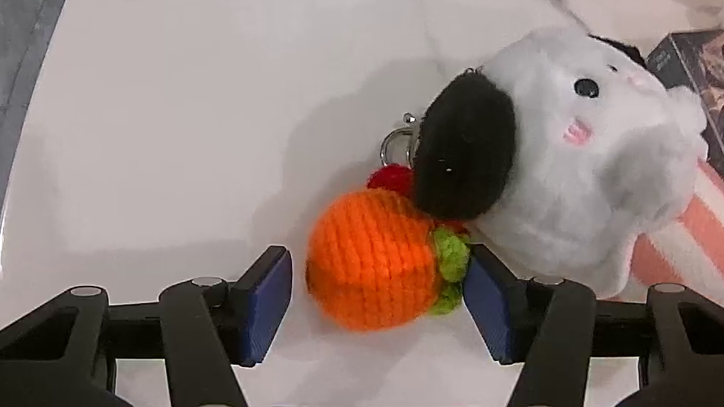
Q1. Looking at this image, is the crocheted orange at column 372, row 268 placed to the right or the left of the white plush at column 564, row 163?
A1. left

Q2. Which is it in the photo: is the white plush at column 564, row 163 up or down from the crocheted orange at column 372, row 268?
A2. up

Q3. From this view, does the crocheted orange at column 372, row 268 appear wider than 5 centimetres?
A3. no

